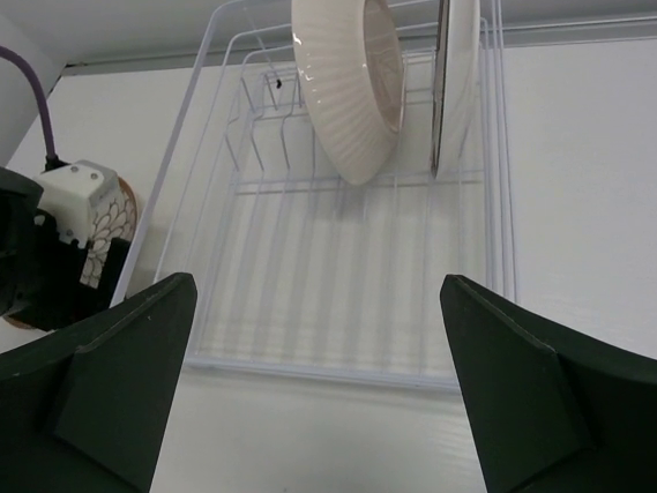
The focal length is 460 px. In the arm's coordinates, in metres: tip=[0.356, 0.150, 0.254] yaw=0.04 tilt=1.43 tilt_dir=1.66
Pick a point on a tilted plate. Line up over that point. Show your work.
Tilted plate: pixel (349, 66)
Spot straight below the gripper: (426, 415)
Gap right in the picture ≈ -0.004 m
Gap up in the picture ≈ 0.220 m
Picture right, in the arm's axes = (cos(yaw), sin(yaw)) = (cos(0.04), sin(0.04)) = (0.999, 0.040)
Picture up, in the arm's axes = (-sin(yaw), cos(yaw)) = (-0.040, 0.999)
Move = gap right × picture right + gap up × picture up = -0.004 × (0.999, 0.040) + 0.220 × (-0.040, 0.999) = (-0.013, 0.220) m
Goal = tip + move = (0.356, 0.150) + (-0.013, 0.220) = (0.343, 0.370) m
Distance to move = √((-0.013)² + 0.220²) = 0.220 m
Lined up before the move (within 0.02 m)? 0.220 ≥ 0.02, so no
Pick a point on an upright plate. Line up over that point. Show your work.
Upright plate: pixel (456, 54)
Spot straight below the gripper: (426, 415)
Gap right in the picture ≈ 0.071 m
Gap up in the picture ≈ 0.198 m
Picture right, in the arm's axes = (cos(yaw), sin(yaw)) = (cos(0.04), sin(0.04)) = (0.999, 0.040)
Picture up, in the arm's axes = (-sin(yaw), cos(yaw)) = (-0.040, 0.999)
Move = gap right × picture right + gap up × picture up = 0.071 × (0.999, 0.040) + 0.198 × (-0.040, 0.999) = (0.063, 0.201) m
Goal = tip + move = (0.356, 0.150) + (0.063, 0.201) = (0.419, 0.351) m
Distance to move = √(0.063² + 0.201²) = 0.211 m
Lined up before the move (within 0.02 m)? 0.211 ≥ 0.02, so no
